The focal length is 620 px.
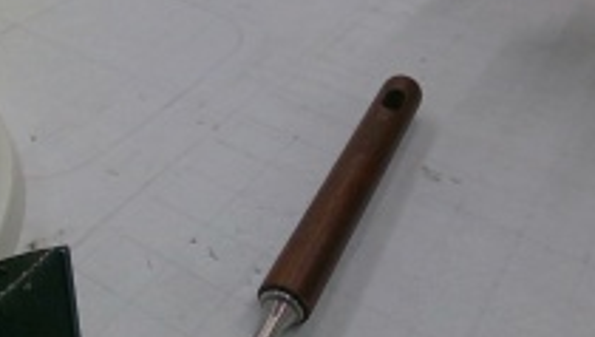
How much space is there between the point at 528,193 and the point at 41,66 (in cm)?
21.8

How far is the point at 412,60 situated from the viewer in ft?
1.010

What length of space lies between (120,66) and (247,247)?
4.92 inches

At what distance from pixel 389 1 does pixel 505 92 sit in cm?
9.6

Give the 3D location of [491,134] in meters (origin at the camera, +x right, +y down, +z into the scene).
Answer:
(0.084, -0.014, 0.266)

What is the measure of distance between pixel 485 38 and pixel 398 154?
0.381 ft

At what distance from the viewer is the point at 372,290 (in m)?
0.198

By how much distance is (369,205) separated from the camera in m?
0.228

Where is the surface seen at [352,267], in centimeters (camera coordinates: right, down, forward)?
(1.9, 3.4, 20.5)

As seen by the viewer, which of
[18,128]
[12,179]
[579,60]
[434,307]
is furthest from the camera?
[579,60]

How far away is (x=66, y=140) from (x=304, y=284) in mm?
122

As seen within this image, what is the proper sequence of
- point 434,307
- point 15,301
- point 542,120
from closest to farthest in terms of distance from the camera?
point 15,301 < point 434,307 < point 542,120

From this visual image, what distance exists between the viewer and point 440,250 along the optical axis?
0.213 meters

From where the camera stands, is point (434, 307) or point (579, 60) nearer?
point (434, 307)

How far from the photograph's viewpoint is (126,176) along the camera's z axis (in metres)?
0.232

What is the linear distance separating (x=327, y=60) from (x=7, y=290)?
0.241 m

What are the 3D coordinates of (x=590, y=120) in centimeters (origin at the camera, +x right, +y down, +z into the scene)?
(13.3, -2.1, 27.8)

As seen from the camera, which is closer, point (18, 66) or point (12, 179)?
point (12, 179)

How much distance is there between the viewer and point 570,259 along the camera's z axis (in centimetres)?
21.4

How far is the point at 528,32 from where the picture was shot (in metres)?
0.336

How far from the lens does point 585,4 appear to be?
1.207ft

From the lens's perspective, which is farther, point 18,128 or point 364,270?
point 18,128

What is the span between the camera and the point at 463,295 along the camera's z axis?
0.650 feet
